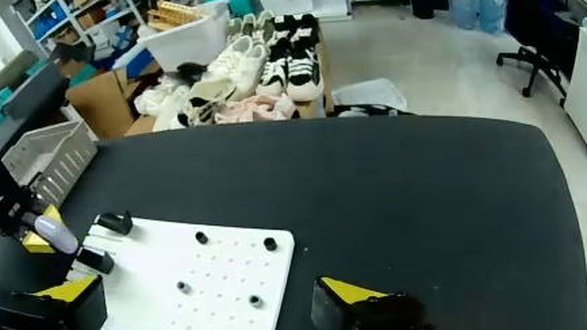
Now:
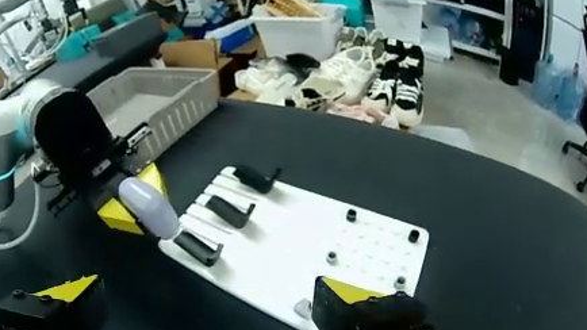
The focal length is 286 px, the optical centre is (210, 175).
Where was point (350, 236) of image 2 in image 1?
[203, 259]
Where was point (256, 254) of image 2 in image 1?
[123, 296]
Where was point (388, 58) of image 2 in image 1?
[279, 37]
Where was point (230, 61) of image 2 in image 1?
[138, 85]
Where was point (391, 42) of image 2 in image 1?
[279, 20]
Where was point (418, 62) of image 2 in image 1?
[311, 31]
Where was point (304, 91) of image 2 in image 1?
[192, 101]
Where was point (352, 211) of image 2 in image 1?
[200, 233]
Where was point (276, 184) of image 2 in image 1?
[135, 222]
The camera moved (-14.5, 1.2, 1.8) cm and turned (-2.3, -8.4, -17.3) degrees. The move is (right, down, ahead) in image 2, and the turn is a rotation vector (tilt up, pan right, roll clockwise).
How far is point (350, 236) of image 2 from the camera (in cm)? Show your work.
Match in image 1: (203, 259)
Lens distortion: too large to triangulate
Estimated depth ≈ 28.6 cm
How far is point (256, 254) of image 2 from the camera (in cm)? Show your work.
Match in image 1: (123, 296)
Lens distortion: too large to triangulate
Estimated depth ≈ 30.9 cm
